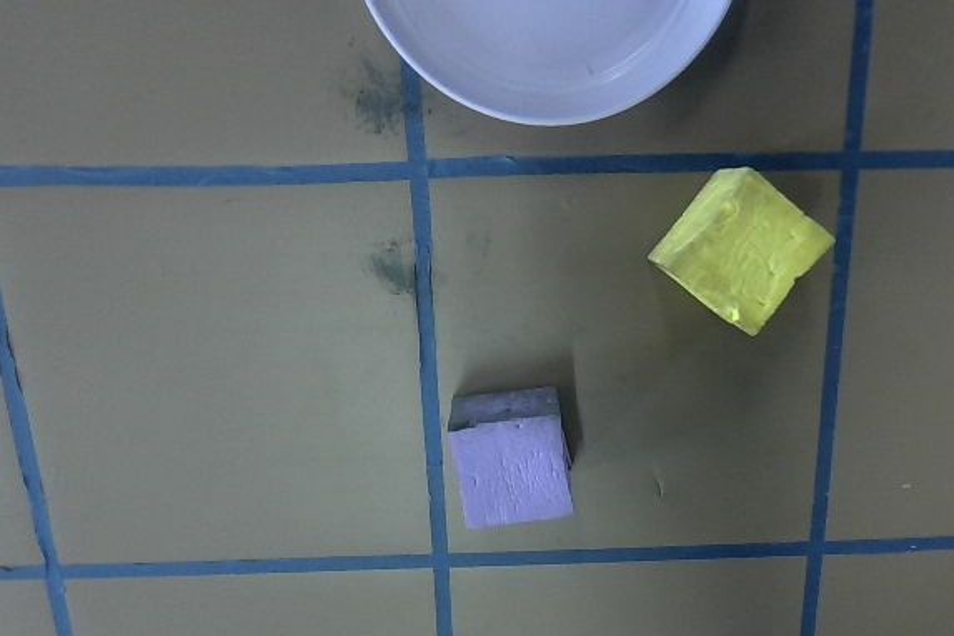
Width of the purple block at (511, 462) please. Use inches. Roughly 2.4in.
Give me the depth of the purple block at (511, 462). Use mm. Maybe 406mm.
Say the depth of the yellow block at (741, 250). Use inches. 15.0in or so.
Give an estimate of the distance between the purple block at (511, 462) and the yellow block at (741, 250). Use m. It's about 0.159m.
